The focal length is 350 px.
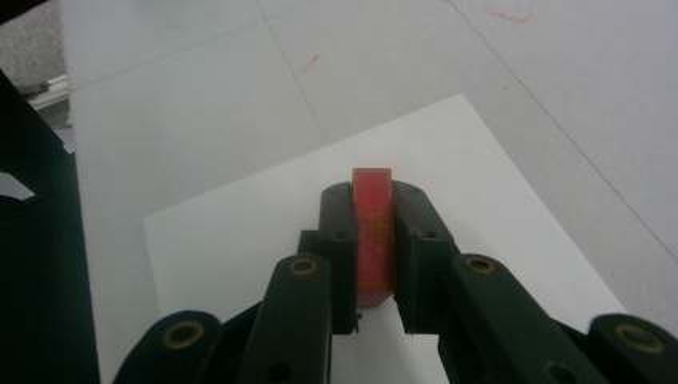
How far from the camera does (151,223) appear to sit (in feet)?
0.462

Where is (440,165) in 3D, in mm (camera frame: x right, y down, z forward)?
(42, -11, 142)

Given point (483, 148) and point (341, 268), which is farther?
point (483, 148)

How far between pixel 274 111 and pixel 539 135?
0.115 meters

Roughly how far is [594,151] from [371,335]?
115 mm

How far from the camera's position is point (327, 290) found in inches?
2.52

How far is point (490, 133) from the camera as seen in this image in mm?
146

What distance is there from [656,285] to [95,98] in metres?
0.246

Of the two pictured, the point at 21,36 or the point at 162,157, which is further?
the point at 21,36

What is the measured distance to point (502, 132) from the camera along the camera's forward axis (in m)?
0.147

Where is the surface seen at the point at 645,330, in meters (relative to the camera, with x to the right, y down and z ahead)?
(0.050, 0.023, 0.056)

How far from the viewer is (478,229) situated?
0.426 ft

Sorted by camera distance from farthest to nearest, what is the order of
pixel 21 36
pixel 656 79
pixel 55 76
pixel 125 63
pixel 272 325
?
pixel 21 36 > pixel 55 76 > pixel 125 63 > pixel 656 79 > pixel 272 325

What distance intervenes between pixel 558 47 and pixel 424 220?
0.453ft

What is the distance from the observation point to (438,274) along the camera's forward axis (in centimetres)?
7.6

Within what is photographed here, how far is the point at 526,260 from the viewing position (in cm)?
12.4

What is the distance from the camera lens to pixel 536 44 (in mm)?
165

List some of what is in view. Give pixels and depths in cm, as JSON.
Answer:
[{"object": "white paper sheet", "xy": [242, 232], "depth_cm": 13.7}, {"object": "red block", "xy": [371, 232], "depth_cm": 9.3}]
